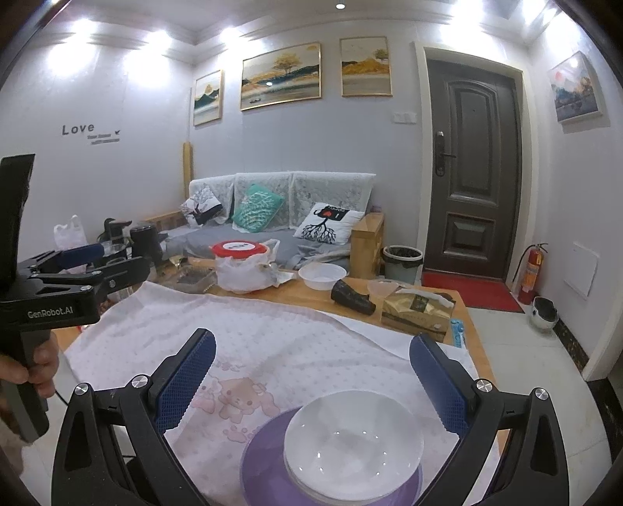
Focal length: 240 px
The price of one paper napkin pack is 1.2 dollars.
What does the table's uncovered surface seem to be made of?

It seems to be made of wood.

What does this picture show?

A living room seen from behind a black gripper, with bowls on a cloth-covered table, a sofa with cushions, framed pictures on the walls and a closed door.

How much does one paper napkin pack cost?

One paper napkin pack costs 1.2 dollars.

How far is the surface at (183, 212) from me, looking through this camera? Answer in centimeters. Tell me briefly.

The camera is 207.1 cm from the surface at (183, 212).

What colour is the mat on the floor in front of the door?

Red

